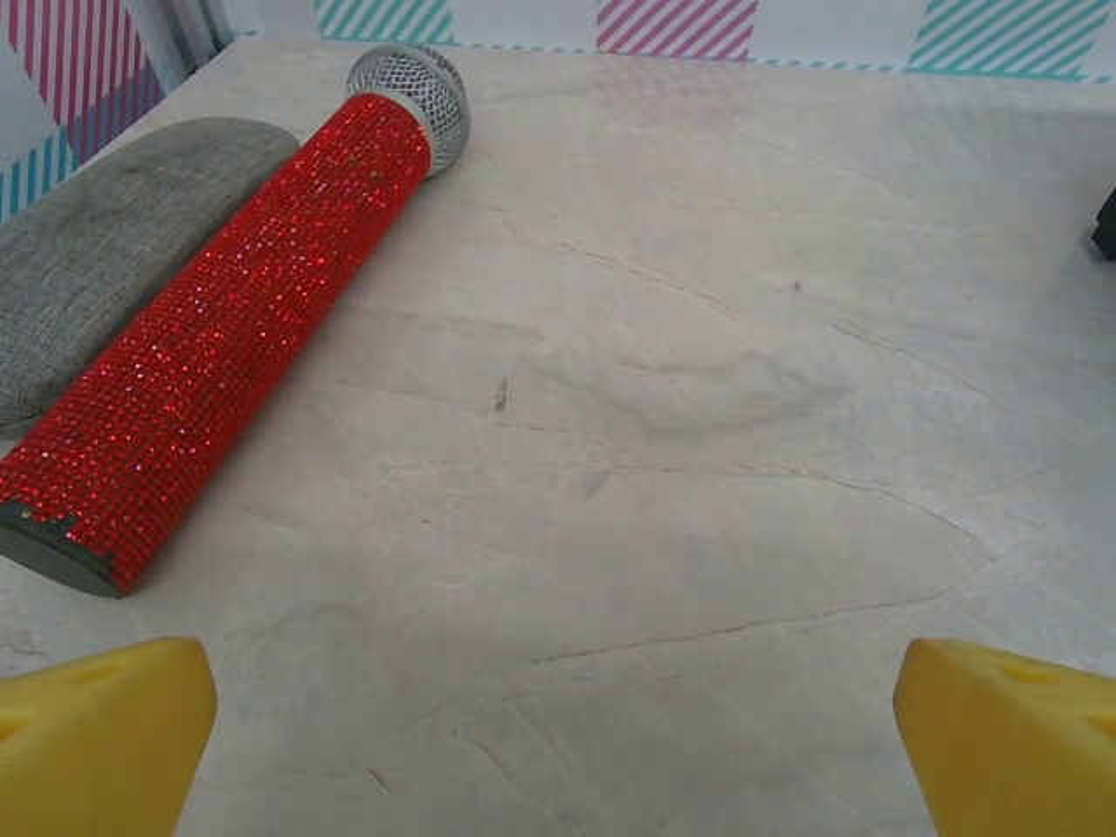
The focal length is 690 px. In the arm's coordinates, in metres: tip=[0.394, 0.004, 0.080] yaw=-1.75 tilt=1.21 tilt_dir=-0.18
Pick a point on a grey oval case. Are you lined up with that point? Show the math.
Grey oval case: at (122, 229)
Spot straight below the gripper: (552, 803)
Gap right in the picture ≈ -0.137 m
Gap up in the picture ≈ 0.154 m
Picture right, in the arm's axes = (cos(yaw), sin(yaw)) = (cos(-1.75), sin(-1.75)) = (-0.178, -0.984)
Picture up, in the arm's axes = (-sin(yaw), cos(yaw)) = (0.984, -0.178)
Move = gap right × picture right + gap up × picture up = -0.137 × (-0.178, -0.984) + 0.154 × (0.984, -0.178) = (0.176, 0.107) m
Goal = tip + move = (0.394, 0.004) + (0.176, 0.107) = (0.570, 0.111) m
Distance to move = √(0.176² + 0.107²) = 0.206 m
Lined up (within 0.02 m)? 0.206 ≥ 0.02, so no
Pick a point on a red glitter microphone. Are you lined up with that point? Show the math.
Red glitter microphone: at (246, 333)
Spot straight below the gripper: (552, 803)
Gap right in the picture ≈ -0.082 m
Gap up in the picture ≈ 0.105 m
Picture right, in the arm's axes = (cos(yaw), sin(yaw)) = (cos(-1.75), sin(-1.75)) = (-0.178, -0.984)
Picture up, in the arm's axes = (-sin(yaw), cos(yaw)) = (0.984, -0.178)
Move = gap right × picture right + gap up × picture up = -0.082 × (-0.178, -0.984) + 0.105 × (0.984, -0.178) = (0.118, 0.062) m
Goal = tip + move = (0.394, 0.004) + (0.118, 0.062) = (0.512, 0.066) m
Distance to move = √(0.118² + 0.062²) = 0.133 m
Lined up (within 0.02 m)? 0.133 ≥ 0.02, so no
